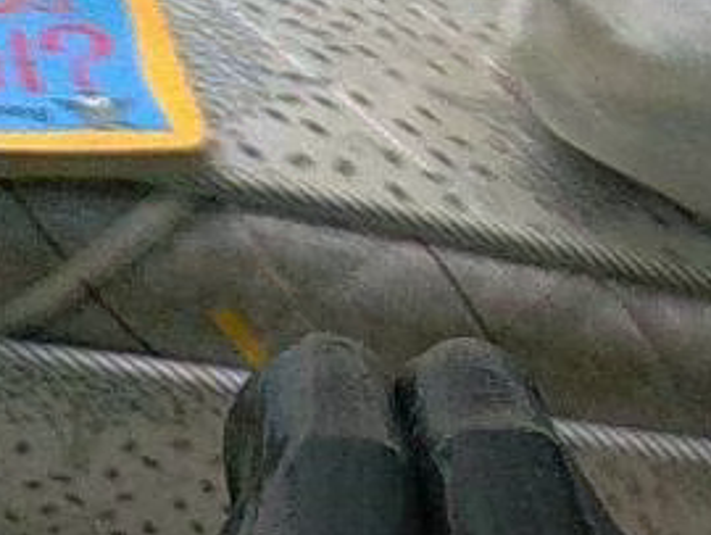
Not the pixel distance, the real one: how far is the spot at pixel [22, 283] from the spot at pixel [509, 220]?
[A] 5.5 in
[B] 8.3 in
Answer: A
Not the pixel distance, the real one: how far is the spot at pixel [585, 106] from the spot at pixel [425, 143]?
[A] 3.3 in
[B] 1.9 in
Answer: B
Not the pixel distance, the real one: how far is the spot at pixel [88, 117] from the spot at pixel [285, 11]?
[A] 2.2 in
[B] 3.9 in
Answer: B
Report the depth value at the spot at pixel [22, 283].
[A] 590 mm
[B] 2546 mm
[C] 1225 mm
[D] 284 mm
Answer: D
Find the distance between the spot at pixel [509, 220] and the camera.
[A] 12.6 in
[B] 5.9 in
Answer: A
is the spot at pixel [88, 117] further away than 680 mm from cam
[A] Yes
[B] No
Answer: B
